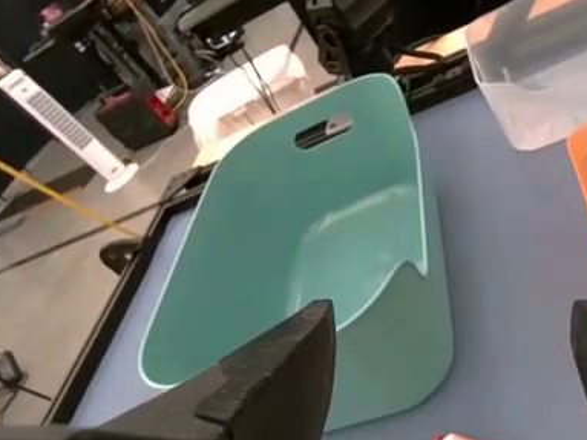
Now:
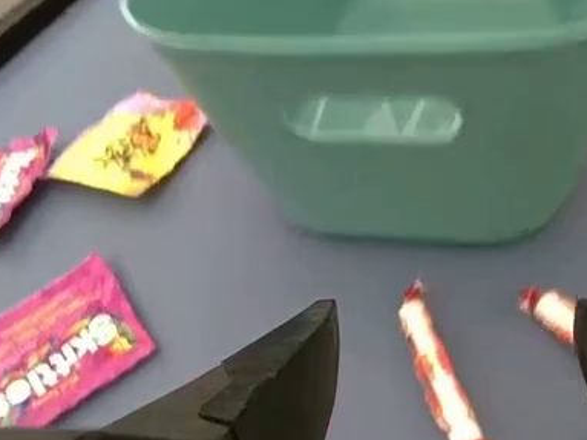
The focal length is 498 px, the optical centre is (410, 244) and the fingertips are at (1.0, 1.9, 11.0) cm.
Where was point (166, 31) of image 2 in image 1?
[170, 384]
